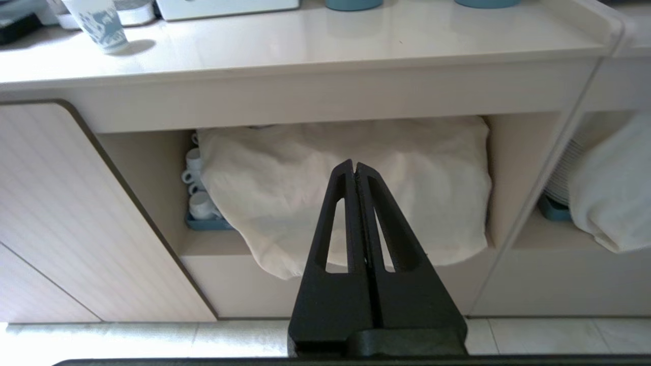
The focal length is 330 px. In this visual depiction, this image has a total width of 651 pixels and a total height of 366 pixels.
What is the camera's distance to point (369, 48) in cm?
50.5

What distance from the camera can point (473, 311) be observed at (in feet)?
3.33

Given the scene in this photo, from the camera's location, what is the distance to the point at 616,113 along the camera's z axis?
0.67 meters

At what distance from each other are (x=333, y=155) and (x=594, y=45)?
19.02 inches

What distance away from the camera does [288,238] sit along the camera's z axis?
84.5 cm

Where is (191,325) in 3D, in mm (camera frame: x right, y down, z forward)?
(-444, 464, 1092)

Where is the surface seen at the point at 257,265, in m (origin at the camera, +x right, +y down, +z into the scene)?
(-0.180, 0.211, 0.869)

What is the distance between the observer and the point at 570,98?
514mm

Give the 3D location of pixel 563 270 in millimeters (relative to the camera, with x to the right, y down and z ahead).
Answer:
(609, 220, 843)

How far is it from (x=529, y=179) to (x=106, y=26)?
2.644 ft

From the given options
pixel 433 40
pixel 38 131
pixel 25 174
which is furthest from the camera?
pixel 25 174

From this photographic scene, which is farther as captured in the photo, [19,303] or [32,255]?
[19,303]

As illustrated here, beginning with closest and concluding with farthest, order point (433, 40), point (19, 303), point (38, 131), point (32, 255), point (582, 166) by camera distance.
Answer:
1. point (433, 40)
2. point (38, 131)
3. point (582, 166)
4. point (32, 255)
5. point (19, 303)

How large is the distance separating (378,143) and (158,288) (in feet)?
2.41

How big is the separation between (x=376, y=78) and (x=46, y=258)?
945 mm

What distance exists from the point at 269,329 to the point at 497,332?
713 millimetres

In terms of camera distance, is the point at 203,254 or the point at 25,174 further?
the point at 203,254

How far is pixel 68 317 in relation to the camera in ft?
3.63

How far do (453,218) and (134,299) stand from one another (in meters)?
0.94

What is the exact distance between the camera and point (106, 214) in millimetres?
721

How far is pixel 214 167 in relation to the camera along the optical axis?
2.706ft

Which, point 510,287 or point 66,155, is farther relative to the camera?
point 510,287

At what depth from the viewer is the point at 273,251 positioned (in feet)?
2.73
